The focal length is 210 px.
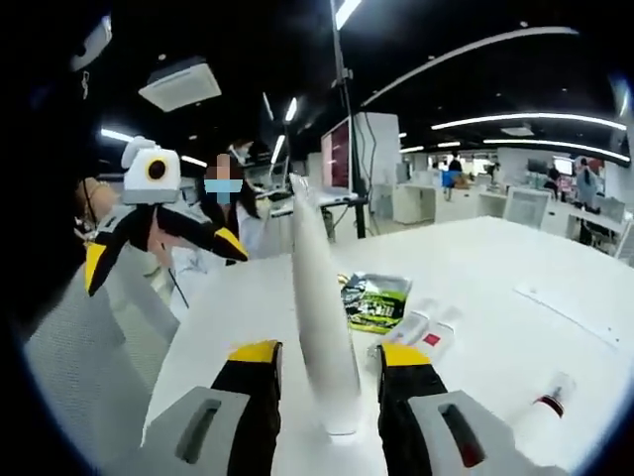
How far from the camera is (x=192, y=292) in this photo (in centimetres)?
39.6

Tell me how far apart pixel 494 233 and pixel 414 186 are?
2861mm

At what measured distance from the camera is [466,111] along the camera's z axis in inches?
133.06

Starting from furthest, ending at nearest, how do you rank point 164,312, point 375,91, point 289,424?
point 375,91
point 164,312
point 289,424

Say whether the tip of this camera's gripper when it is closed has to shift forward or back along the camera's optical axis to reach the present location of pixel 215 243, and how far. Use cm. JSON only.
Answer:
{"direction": "forward", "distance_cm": 8.1}

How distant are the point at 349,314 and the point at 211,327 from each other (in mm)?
218

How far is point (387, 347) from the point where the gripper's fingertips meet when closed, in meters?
0.038

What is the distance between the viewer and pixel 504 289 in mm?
271

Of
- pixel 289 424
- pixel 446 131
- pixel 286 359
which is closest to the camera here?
pixel 289 424

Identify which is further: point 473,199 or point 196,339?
point 473,199

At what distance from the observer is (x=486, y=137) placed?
12.567ft

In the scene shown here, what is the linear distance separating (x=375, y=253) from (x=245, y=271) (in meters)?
0.331

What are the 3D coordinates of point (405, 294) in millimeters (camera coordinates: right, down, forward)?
(123, 75, 315)

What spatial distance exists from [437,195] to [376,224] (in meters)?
1.344

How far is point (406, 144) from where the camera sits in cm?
475.7

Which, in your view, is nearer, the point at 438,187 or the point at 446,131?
the point at 438,187

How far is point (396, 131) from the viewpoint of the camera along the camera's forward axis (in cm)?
425.9

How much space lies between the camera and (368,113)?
13.359 ft

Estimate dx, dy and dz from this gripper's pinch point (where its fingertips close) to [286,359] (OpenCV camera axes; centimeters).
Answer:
(-6.1, 7.7, 9.0)

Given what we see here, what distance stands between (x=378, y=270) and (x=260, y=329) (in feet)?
0.861

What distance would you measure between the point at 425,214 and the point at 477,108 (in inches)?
120.13

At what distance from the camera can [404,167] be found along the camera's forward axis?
3.729 metres

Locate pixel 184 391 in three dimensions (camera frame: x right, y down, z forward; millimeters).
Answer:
(-166, 166, 154)

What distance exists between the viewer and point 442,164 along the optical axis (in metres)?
4.576

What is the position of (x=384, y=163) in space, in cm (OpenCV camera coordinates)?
(126.6, -190.1, 435.0)

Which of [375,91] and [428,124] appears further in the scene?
[428,124]

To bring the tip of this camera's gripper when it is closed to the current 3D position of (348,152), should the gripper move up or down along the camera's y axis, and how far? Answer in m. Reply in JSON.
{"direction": "up", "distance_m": 0.337}
